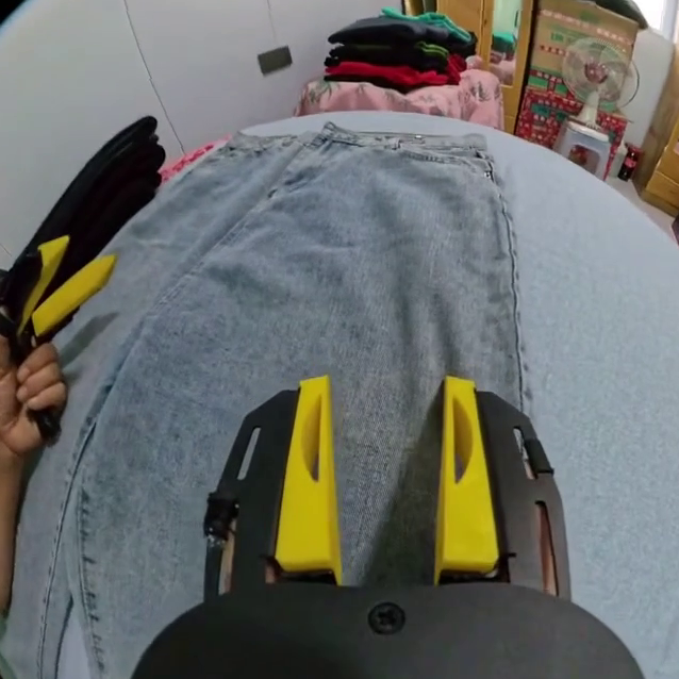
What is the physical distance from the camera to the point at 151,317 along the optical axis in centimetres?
21.8

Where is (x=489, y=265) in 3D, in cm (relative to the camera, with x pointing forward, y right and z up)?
(20.7, 11.2, 6.1)

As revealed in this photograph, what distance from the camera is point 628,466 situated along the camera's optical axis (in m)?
0.118

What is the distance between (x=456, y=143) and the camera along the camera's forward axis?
348 mm

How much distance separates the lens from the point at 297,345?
8.28 inches

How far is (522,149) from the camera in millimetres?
344

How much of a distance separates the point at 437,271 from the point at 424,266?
0.47 inches

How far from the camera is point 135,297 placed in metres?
0.306

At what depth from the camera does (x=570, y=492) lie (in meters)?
0.123

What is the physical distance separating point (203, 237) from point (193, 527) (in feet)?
0.854

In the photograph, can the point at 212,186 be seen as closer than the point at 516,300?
No

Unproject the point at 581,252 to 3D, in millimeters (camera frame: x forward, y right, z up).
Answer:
(217, 223, 95)

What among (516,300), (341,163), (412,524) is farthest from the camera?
(341,163)

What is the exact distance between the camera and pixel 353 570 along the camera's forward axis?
0.417ft

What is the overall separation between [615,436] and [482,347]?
0.114 m

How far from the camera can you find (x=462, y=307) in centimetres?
19.1

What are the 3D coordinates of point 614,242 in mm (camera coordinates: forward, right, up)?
(220, 281, 121)

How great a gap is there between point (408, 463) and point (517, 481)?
3.75 inches

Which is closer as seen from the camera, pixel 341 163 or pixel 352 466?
pixel 352 466

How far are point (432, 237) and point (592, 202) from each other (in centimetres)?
24.2

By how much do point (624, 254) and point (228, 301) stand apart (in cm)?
38.3

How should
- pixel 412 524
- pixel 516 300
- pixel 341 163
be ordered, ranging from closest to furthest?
pixel 412 524 < pixel 516 300 < pixel 341 163
